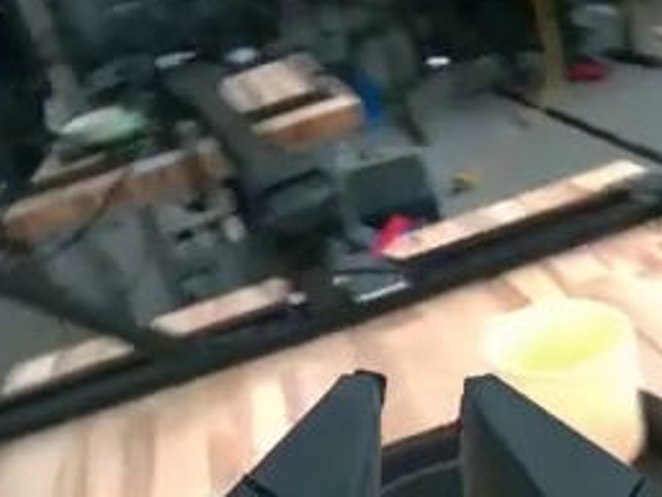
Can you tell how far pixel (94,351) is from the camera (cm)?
approx. 92.0 cm

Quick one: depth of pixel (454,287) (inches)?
approx. 32.4 in

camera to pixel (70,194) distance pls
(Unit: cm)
approx. 180.4 cm

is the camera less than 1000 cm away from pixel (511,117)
yep

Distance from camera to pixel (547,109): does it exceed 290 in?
nope

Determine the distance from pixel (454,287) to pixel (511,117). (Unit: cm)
approx. 398.7 cm

